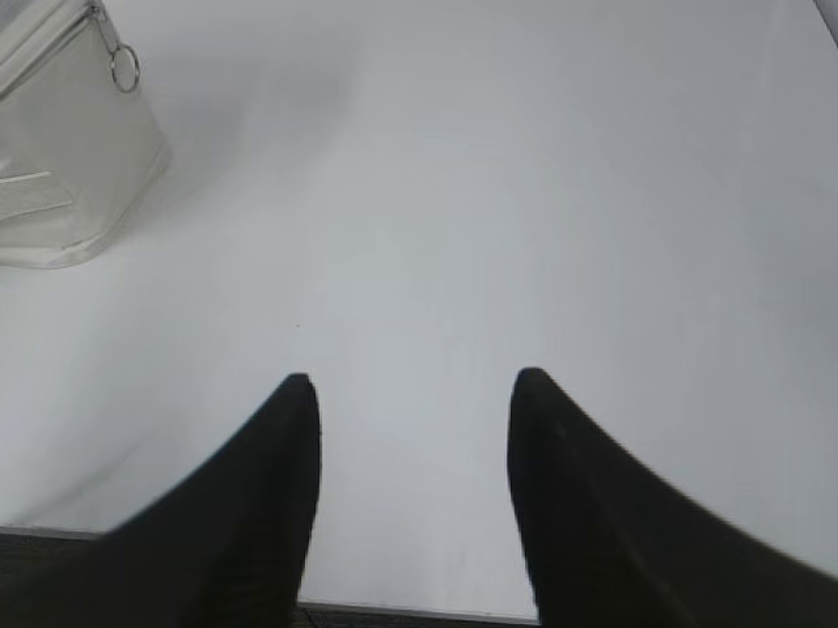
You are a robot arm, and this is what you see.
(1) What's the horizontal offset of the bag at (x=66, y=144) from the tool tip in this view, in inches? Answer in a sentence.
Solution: The left/right gap between the gripper fingers and the bag at (x=66, y=144) measures 8.2 inches left.
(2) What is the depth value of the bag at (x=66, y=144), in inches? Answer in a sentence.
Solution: The z-distance from the camera to the bag at (x=66, y=144) is 15.5 inches.
